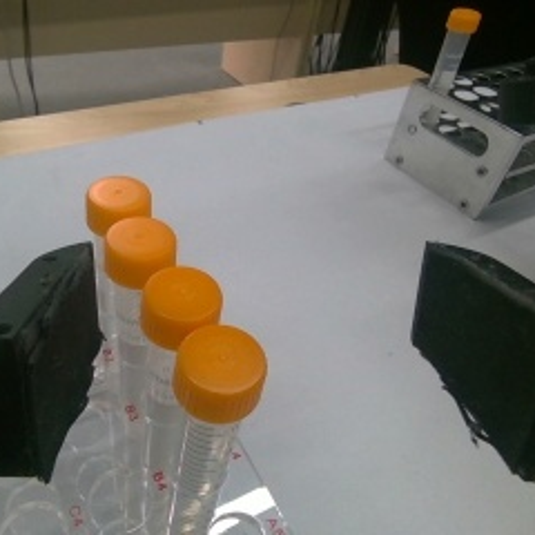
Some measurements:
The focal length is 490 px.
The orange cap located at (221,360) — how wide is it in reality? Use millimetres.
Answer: 20
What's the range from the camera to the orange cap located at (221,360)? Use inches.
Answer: 4.3
